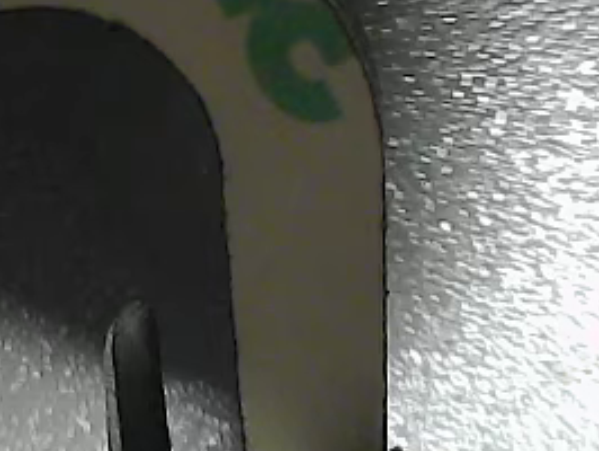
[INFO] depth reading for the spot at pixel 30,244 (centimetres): 13.1
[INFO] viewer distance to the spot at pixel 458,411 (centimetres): 14.3
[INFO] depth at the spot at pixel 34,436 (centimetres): 14.3
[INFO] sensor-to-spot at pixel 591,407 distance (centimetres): 14.4
